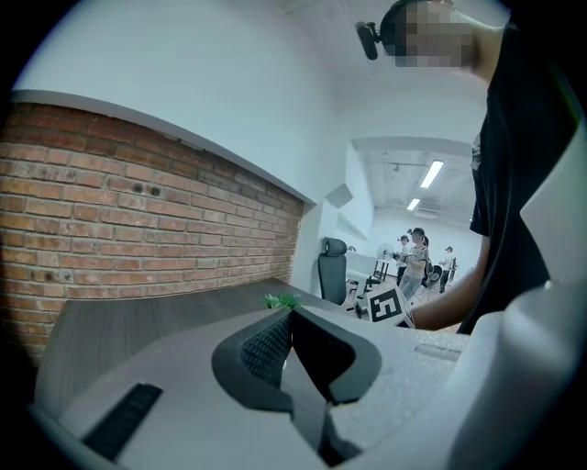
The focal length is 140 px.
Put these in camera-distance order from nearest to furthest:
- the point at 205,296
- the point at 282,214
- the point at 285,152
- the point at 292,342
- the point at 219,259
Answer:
1. the point at 292,342
2. the point at 205,296
3. the point at 219,259
4. the point at 285,152
5. the point at 282,214

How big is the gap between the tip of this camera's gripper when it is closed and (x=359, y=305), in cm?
18.5

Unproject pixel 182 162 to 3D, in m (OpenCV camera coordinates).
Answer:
(-0.458, -0.305, 0.448)

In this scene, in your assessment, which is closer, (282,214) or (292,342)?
(292,342)

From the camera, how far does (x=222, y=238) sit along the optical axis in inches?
26.54

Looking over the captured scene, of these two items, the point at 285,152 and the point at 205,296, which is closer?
the point at 205,296

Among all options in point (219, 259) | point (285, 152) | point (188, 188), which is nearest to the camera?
point (188, 188)

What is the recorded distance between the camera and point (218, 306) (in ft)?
1.753

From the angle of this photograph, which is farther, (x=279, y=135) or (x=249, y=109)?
(x=279, y=135)

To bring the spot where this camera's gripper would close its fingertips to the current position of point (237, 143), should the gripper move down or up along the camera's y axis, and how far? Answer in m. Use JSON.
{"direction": "up", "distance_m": 0.446}

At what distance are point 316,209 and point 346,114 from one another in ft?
3.711

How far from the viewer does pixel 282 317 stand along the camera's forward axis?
90mm

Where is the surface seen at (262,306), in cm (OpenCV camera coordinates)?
(-14.8, 35.0, 63.0)

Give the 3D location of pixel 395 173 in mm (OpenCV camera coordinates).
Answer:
(2513, -1519, 2765)

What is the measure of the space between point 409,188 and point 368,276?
3.378 meters

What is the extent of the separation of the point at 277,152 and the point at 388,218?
4931 mm

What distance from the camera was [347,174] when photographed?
1.086 metres

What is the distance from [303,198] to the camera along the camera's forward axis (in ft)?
3.539

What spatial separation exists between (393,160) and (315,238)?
282.5 centimetres

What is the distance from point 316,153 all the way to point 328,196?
37.9 cm

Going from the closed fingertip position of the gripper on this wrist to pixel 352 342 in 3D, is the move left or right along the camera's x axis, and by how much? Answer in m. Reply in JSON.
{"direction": "right", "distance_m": 0.022}

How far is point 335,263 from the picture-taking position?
1.195m

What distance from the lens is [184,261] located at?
52.6 centimetres

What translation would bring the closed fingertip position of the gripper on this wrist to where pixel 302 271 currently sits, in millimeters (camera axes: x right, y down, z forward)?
(75, 271, 1101)

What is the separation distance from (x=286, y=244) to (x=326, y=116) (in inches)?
50.64

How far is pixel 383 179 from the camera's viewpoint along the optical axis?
320.5cm

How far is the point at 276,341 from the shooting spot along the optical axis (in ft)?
0.266
